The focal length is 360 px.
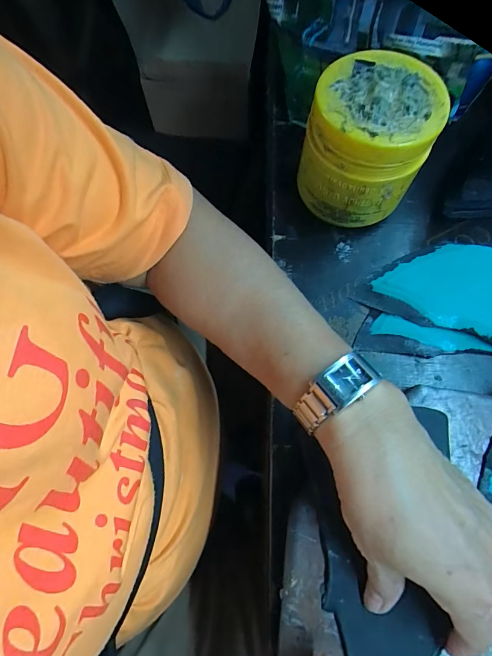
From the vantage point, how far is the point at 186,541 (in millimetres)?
287

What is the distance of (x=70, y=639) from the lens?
0.563ft

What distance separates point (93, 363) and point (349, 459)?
136mm

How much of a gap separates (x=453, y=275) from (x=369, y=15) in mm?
207

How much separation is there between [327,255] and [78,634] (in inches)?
11.75

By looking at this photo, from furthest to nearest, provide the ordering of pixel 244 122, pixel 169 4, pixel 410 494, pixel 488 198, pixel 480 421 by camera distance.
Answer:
pixel 244 122 → pixel 169 4 → pixel 488 198 → pixel 480 421 → pixel 410 494

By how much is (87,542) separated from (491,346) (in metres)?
0.309

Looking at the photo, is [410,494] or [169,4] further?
[169,4]

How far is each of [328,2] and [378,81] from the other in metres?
0.087

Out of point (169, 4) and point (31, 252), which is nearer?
point (31, 252)

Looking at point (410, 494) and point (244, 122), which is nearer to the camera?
point (410, 494)

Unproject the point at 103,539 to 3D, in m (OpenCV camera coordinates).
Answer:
(-0.075, 0.112, 0.189)

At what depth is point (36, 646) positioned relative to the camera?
0.504 ft

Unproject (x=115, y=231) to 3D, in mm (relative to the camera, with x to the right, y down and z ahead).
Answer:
(-77, -57, 212)

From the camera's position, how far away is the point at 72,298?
18.5 centimetres

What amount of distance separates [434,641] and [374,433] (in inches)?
6.05

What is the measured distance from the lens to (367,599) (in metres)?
0.221

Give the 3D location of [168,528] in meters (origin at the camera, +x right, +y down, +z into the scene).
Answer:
(-0.059, 0.154, 0.275)

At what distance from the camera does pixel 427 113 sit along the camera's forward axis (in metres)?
0.236

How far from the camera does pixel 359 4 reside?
26.4 centimetres

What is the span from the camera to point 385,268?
0.308 m

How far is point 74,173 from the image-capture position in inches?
7.37

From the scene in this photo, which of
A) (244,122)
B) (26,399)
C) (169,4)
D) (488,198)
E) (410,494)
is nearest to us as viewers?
(26,399)
